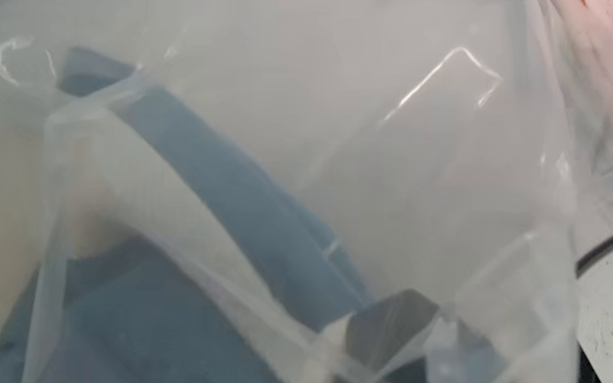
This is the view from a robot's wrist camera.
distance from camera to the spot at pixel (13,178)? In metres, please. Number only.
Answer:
0.273
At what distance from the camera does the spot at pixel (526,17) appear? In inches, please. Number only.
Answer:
13.7
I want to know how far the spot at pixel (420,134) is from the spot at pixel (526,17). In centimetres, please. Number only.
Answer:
12.8
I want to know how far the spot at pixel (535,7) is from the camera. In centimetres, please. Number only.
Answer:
34.7
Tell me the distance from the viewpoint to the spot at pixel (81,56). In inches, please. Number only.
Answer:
11.4
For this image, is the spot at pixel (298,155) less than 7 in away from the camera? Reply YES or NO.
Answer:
NO
